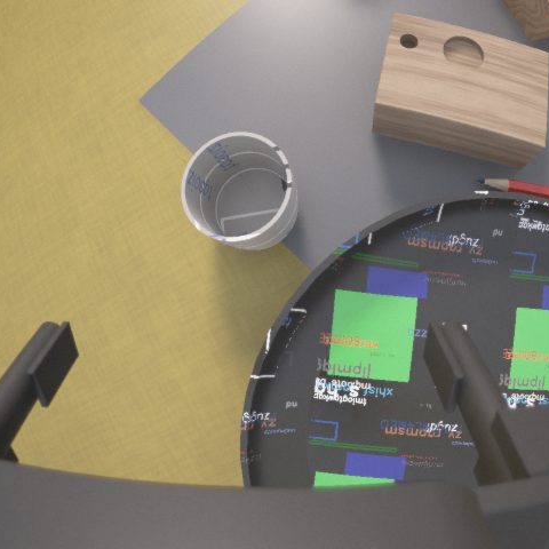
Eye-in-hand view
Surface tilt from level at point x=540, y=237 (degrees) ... 38
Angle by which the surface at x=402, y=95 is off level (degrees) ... 0
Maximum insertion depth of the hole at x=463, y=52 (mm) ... 5
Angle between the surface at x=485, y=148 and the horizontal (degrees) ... 90
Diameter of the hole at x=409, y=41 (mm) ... 10
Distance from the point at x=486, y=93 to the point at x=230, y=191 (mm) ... 153
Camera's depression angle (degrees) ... 79
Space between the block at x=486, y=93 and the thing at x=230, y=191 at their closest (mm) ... 54
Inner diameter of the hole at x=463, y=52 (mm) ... 23
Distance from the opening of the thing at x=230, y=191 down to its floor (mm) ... 46
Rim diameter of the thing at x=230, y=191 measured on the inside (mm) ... 50
